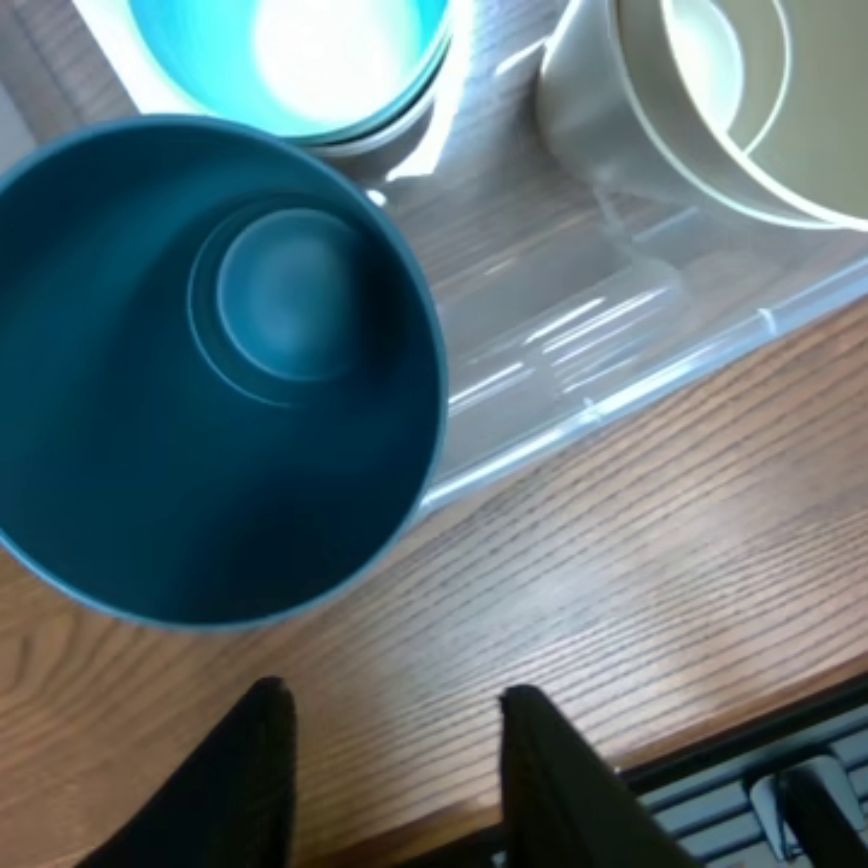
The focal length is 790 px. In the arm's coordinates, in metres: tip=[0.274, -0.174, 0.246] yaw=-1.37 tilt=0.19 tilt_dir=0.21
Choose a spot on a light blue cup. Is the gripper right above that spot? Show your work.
Light blue cup: pixel (307, 68)
Going straight down, the gripper lands at: (402, 359)
Offset right in the picture ~ -0.030 m
Offset up in the picture ~ 0.104 m
Picture right, in the arm's axes = (cos(yaw), sin(yaw)) = (cos(-1.37), sin(-1.37)) = (0.199, -0.980)
Picture up, in the arm's axes = (-sin(yaw), cos(yaw)) = (0.980, 0.199)
Move = offset right * picture right + offset up * picture up = -0.030 * (0.199, -0.980) + 0.104 * (0.980, 0.199) = (0.096, 0.050) m
New position = tip + move = (0.274, -0.174) + (0.096, 0.050) = (0.370, -0.124) m
Distance to move = sqrt(0.096**2 + 0.050**2) = 0.108 m
Lined up (within 0.02 m)? 0.108 >= 0.02, so no
